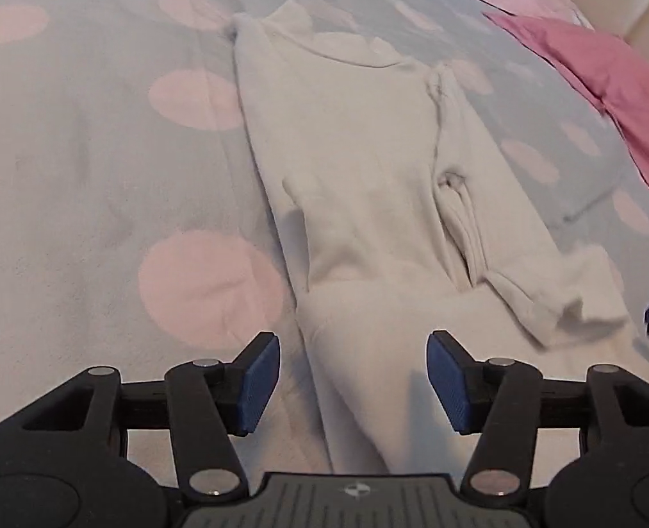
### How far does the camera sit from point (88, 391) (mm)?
around 88mm

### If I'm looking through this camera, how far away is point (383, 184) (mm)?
around 315mm

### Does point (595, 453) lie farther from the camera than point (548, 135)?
no

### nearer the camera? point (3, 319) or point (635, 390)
point (635, 390)

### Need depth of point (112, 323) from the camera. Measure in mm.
around 199mm

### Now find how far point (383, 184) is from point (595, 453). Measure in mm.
around 267mm

